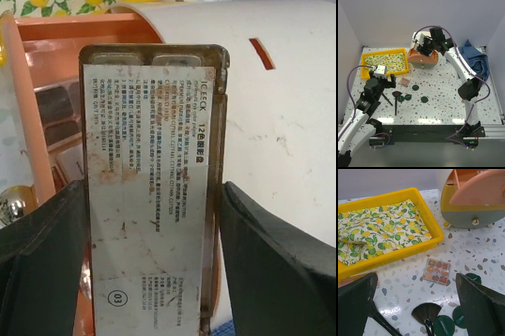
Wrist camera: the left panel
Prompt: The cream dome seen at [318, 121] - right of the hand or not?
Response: Yep.

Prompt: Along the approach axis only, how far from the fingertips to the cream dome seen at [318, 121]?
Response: Approx. 60 millimeters.

